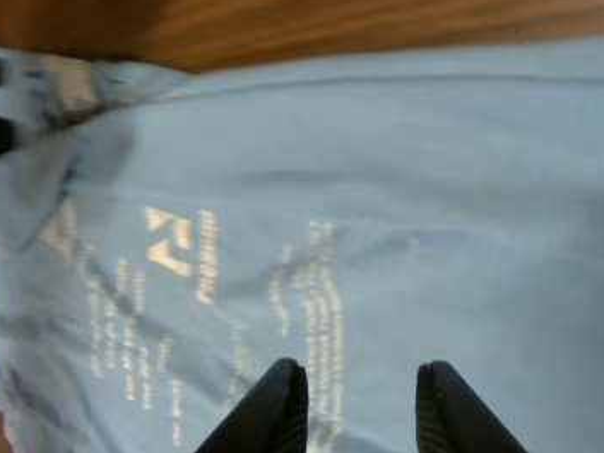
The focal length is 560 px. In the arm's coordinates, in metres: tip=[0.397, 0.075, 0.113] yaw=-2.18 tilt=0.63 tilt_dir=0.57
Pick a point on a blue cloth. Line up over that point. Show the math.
Blue cloth: at (594, 216)
Spot straight below the gripper: (561, 222)
Offset right in the picture ≈ 0.011 m
Offset up in the picture ≈ 0.004 m
Picture right, in the arm's axes = (cos(yaw), sin(yaw)) = (cos(-2.18), sin(-2.18)) = (-0.572, -0.820)
Picture up, in the arm's axes = (-sin(yaw), cos(yaw)) = (0.820, -0.572)
Move = offset right × picture right + offset up × picture up = 0.011 × (-0.572, -0.820) + 0.004 × (0.820, -0.572) = (-0.003, -0.011) m
Goal = tip + move = (0.397, 0.075) + (-0.003, -0.011) = (0.394, 0.064) m
Length of the move = √((-0.003)² + (-0.011)²) = 0.011 m
Lined up before moving (within 0.02 m)? 0.011 < 0.02, so yes
